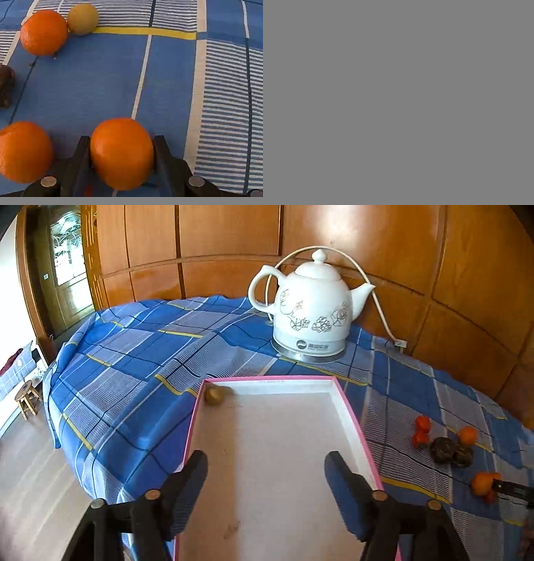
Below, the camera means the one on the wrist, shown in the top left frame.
Q: What's nearer the camera in this picture, the yellow-green fruit seen at <83, 19> or the orange seen at <122, 153>?
A: The orange, by the look of it.
Q: How far apart, point to point, are the yellow-green fruit seen at <83, 19> and the orange seen at <122, 153>? (Unit: inches)
A: roughly 4 inches
Q: Judging by the image, how wide do you think the yellow-green fruit seen at <83, 19> is? (Unit: inches)
A: The yellow-green fruit seen at <83, 19>: about 1 inch.
Q: For a 2.5 inches opening, is the orange seen at <122, 153> narrow enough? (yes/no)
A: Yes
